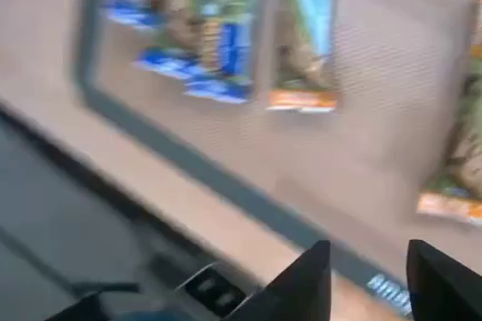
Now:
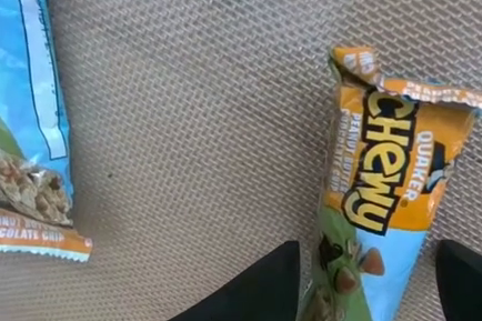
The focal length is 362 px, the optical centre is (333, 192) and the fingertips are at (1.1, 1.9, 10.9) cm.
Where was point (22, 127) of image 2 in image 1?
[318, 36]
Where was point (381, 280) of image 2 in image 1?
out of view
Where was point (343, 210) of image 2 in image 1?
[481, 53]
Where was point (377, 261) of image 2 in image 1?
out of view
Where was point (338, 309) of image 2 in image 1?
[475, 109]
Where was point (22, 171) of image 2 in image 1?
[316, 57]
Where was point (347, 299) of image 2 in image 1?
[480, 102]
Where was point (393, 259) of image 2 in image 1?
out of view
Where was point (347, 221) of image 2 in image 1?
out of view
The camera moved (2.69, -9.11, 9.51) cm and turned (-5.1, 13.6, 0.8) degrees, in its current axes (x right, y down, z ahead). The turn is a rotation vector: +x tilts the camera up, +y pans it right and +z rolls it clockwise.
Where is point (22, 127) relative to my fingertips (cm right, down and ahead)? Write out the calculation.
Match in image 1: (318, 36)
Lens distortion: small
Without the rotation = (318, 36) rotated by (5.1, -13.6, -0.8) degrees = (224, -11)
Shift in x = 224 − 22 = 202 px
Pixels from centre = 224 − 333 = -109 px
Depth = (focal length × move right − pixels from centre × move ahead) / shift = (362 × 2.69 − (-109) × 9.51) / 202 = (973.78 − (-1036.59)) / 202 = 2010.37 / 202 = 10.0 cm
Right of the camera ≈ -8.7 cm
Down from the camera ≈ -1.8 cm
From the fingertips = (right, down, depth) − fingertips = (-8.7, -1.8, 10.0) − (1.1, 1.9, 10.9) = (-9.8, -3.7, -0.9) cm
Between the fingers? no
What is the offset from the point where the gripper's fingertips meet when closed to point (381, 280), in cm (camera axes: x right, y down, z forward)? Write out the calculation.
Match in image 1: out of view, so can't triangulate
Depth ≈ 9.3 cm
Right of the camera = (x − centre x) × depth / focal length = (381 − 333) × 9.3 / 362 = 1.2 cm
Down from the camera = (y − centre y) × depth / focal length = (280 − 192) × 9.3 / 362 = 2.3 cm
From the fingertips = (right, down, depth) − fingertips = (1.2, 2.3, 9.3) − (1.1, 1.9, 10.9) = (0.1, 0.4, -1.6) cm
Between the fingers? yes
